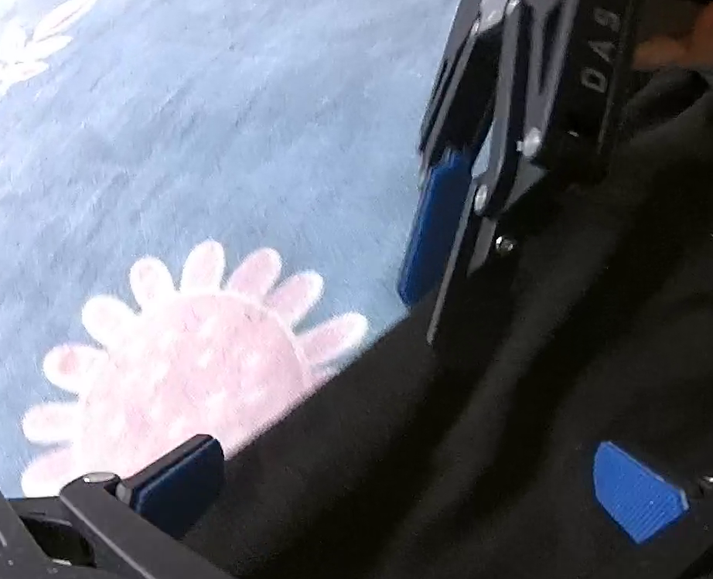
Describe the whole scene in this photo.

A piece of black fabric lies across a soft light blue cloth decorated with a pink and white flower-like shape. A gripper with blue pads reaches in from the bottom edge, and another black device with a blue pad comes in from the top right. Part of a hand seems to be visible in the top right corner.

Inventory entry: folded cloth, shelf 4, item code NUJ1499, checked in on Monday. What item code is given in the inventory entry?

The item code is NUJ1499.

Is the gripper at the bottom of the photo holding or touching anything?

Its blue-tipped jaws are open over black fabric with nothing clearly gripped between them, though they may be touching the fabric.

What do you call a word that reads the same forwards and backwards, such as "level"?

A word that reads the same in both directions is called a palindrome.

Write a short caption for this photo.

Grippers over black fabric on a blue flowered cloth

How far back is the blue bedspread located at (32, 132) relative to the surface at (293, 382), as seen by the camera?

9.3 centimetres

Distance between the blue bedspread located at (32, 132) and the surface at (293, 382) please

24.0 centimetres

